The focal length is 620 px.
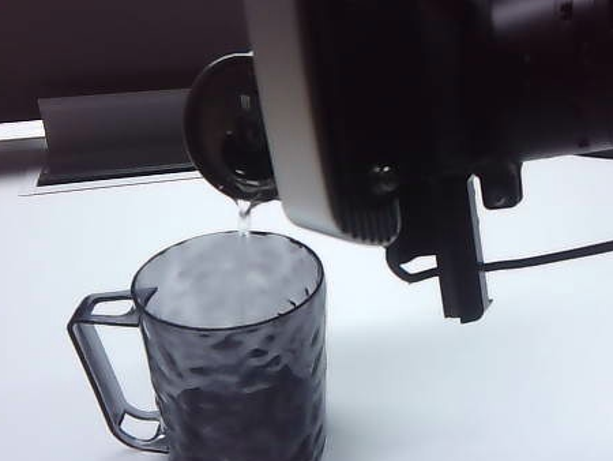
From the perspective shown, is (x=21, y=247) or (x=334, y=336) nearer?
(x=334, y=336)

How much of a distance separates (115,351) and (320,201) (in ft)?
0.864

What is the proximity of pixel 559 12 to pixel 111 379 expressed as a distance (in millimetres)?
230

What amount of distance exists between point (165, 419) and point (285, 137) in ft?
0.529

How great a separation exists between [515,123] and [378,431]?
17.4 centimetres

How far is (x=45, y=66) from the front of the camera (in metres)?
0.639

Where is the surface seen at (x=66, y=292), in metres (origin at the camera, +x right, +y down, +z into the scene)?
(-0.160, 0.042, 0.423)

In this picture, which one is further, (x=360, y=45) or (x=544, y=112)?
(x=544, y=112)

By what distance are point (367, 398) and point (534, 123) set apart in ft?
0.598

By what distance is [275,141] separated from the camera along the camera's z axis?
0.150m

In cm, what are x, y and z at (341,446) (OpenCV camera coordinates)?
(1.7, 10.4, 29.3)

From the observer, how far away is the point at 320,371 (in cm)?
26.1

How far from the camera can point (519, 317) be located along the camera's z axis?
14.90 inches

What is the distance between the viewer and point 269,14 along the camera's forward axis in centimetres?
14.2

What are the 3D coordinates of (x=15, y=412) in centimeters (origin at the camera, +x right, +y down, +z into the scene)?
(-14.9, 9.4, 32.5)

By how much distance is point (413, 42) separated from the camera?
0.496 ft

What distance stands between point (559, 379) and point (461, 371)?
0.053 m

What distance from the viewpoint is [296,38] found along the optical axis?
0.135m

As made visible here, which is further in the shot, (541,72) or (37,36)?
(37,36)

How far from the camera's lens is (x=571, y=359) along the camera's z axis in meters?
0.342

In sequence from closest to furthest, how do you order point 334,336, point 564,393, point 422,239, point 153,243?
point 422,239, point 564,393, point 334,336, point 153,243

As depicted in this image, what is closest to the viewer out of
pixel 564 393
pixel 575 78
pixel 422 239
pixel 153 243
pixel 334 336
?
pixel 575 78

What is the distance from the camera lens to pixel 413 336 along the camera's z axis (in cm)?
36.6
